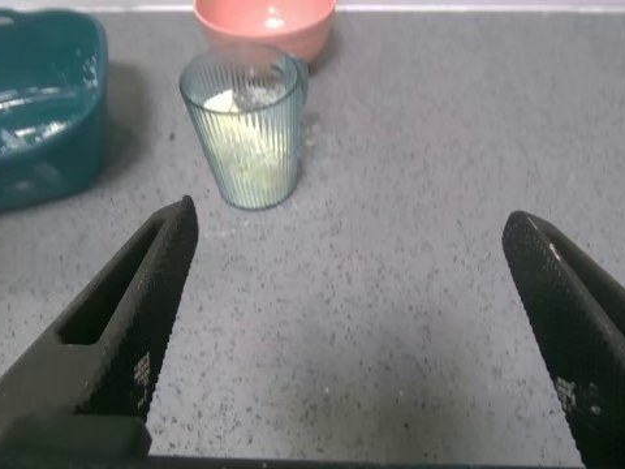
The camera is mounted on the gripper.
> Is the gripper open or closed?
Open
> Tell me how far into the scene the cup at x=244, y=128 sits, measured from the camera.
The scene depth at the cup at x=244, y=128 is 290mm.
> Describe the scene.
A speckled grey surface has a ribbed, see-through cup with a handle near the top. A dark teal container is at the left edge, and a pink bowl-like item is partly visible at the top. Two dark gripper fingers reach in from the lower left and right.
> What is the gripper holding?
The gripper isn't holding anything.
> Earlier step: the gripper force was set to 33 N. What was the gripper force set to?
33 N
